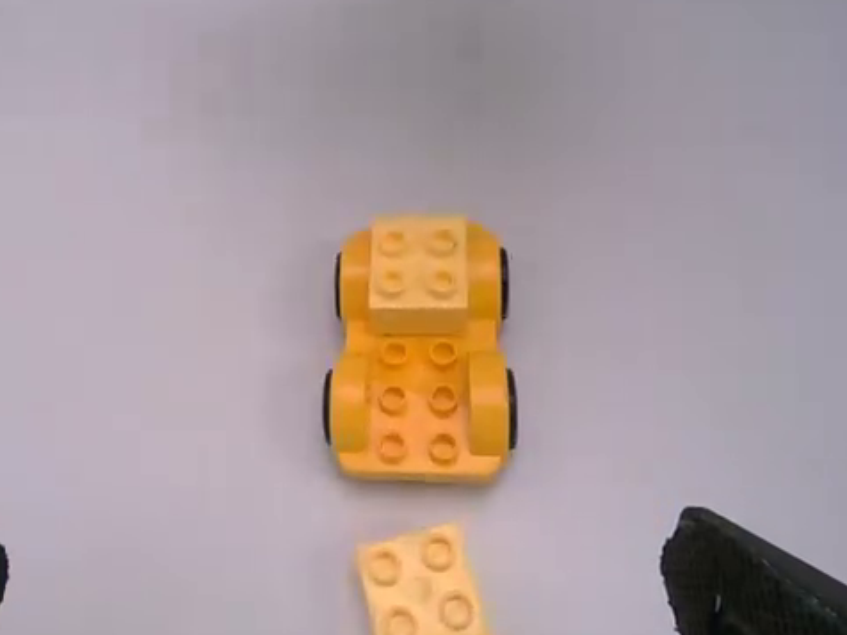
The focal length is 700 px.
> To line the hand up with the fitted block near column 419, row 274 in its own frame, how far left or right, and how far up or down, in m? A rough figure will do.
0.03 metres right; 0.02 metres down
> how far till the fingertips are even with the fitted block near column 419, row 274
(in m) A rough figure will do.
Around 0.14 metres
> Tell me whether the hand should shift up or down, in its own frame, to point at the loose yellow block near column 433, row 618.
Down
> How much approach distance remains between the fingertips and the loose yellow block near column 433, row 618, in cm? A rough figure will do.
Around 6 centimetres
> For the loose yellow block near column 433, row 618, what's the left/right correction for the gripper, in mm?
29 millimetres right
